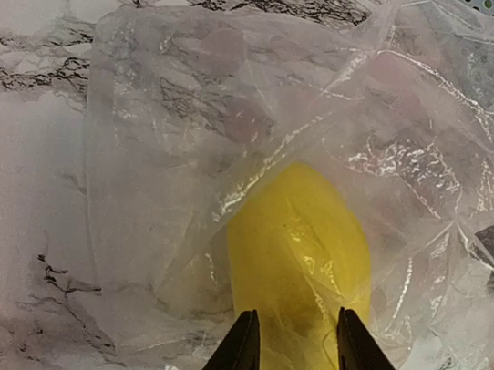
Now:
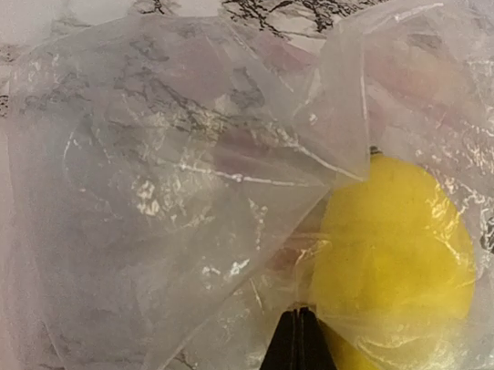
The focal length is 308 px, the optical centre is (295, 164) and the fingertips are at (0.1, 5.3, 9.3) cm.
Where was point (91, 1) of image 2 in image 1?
[87, 4]
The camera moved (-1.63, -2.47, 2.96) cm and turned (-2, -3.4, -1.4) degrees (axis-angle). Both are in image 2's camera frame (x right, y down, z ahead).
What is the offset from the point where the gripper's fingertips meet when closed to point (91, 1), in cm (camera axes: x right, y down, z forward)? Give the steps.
Same point in image 1: (87, 4)
Lens distortion: too large to triangulate
Depth ~ 10.0 cm
Right of the camera ~ -8.8 cm
Down from the camera ~ -7.0 cm
Offset = (right, down, depth) - fingertips = (-8.8, -7.0, 10.0) - (0.1, 5.3, 9.3) = (-8.9, -12.3, 0.7) cm
Between the fingers? no
